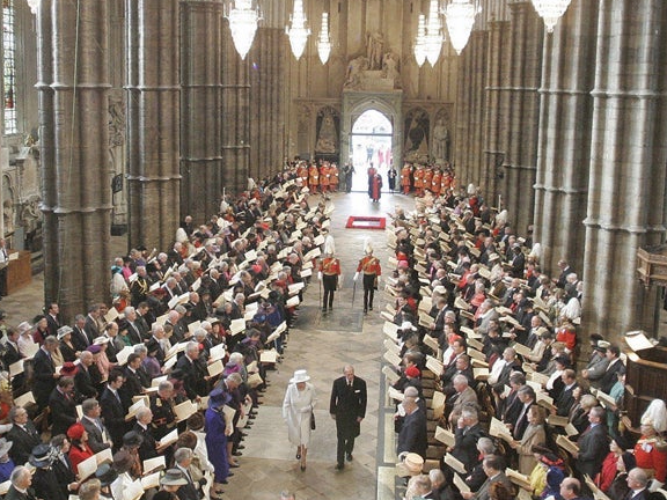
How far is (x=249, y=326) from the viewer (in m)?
16.2

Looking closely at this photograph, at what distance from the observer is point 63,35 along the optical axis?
17.6m

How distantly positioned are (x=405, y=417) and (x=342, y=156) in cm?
3690

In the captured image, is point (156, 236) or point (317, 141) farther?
point (317, 141)

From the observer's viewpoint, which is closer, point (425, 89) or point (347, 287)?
point (347, 287)

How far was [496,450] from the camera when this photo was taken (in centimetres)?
988

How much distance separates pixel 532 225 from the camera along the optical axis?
1059 inches

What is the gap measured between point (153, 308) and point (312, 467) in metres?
5.17

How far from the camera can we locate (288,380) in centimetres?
1729

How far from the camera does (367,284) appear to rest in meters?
22.0

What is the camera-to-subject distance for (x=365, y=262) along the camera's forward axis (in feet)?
72.4

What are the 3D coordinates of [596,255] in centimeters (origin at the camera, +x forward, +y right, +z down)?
(1713, 517, 9)

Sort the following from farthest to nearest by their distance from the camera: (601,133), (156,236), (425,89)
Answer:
1. (425,89)
2. (156,236)
3. (601,133)

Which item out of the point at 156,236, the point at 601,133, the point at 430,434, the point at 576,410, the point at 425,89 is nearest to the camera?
the point at 576,410

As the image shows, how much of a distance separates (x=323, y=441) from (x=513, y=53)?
18917 mm

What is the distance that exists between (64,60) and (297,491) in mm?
10503

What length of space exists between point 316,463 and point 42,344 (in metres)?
4.66

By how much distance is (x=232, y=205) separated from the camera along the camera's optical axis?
30583 millimetres

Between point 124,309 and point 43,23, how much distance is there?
657 centimetres

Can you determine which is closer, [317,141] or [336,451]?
[336,451]

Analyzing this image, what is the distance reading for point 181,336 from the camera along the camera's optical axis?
15.0m

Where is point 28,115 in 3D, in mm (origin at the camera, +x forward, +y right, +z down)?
(26968, -9794, -4327)

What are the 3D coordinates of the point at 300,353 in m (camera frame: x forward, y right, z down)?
(18.85, -0.73, 2.26)
